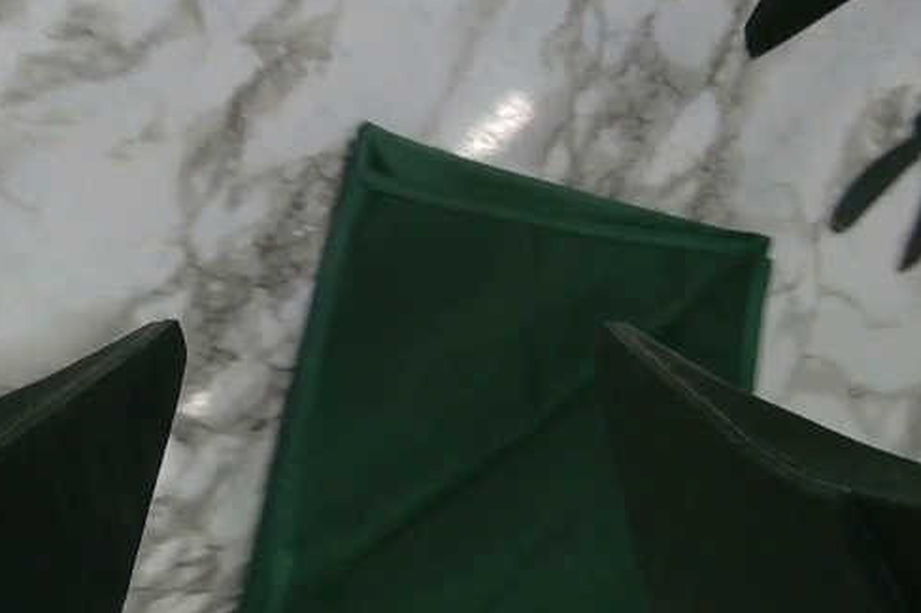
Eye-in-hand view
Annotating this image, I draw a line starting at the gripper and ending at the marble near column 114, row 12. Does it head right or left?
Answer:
left
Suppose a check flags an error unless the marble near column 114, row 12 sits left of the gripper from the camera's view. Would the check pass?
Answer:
yes
